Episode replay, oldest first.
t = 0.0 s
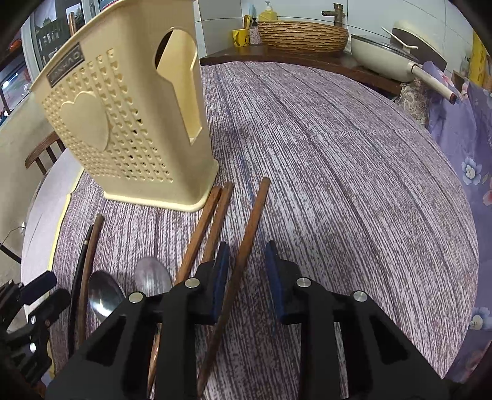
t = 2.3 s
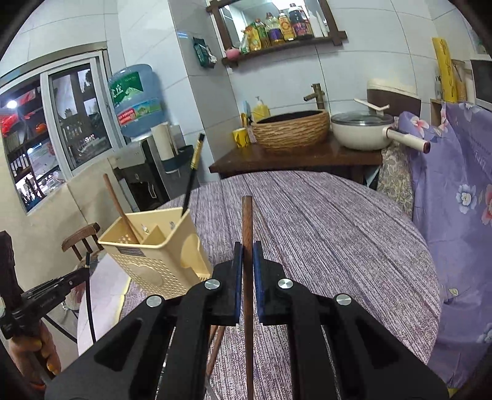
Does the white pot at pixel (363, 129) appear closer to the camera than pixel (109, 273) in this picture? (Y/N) N.
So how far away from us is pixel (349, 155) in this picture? 61.5 cm.
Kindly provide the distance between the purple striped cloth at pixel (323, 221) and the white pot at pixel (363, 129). 42.0 cm.
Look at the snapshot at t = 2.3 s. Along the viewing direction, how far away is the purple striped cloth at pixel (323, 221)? 35.9 cm.
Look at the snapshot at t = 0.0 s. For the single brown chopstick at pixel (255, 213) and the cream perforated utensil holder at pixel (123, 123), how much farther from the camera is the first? 6.0 cm.
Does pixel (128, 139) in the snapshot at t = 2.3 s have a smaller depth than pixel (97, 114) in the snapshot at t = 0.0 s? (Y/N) N.
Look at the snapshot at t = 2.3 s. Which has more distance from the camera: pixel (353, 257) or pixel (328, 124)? Pixel (328, 124).
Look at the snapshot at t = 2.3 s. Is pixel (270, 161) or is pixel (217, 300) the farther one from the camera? Pixel (270, 161).
